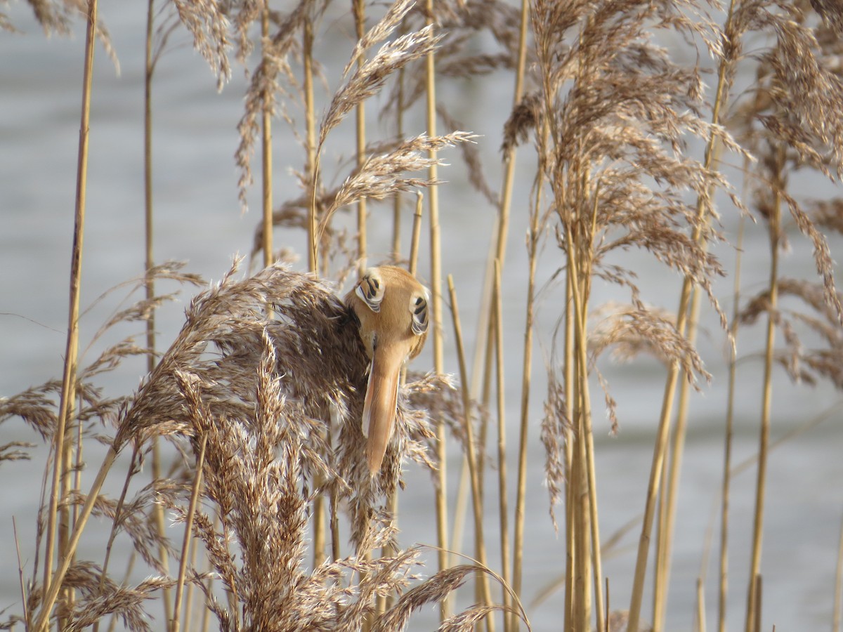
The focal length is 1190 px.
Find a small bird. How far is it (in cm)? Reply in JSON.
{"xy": [387, 345], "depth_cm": 66.8}
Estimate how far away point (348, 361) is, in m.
0.70
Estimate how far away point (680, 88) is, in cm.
75.3
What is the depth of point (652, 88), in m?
0.73
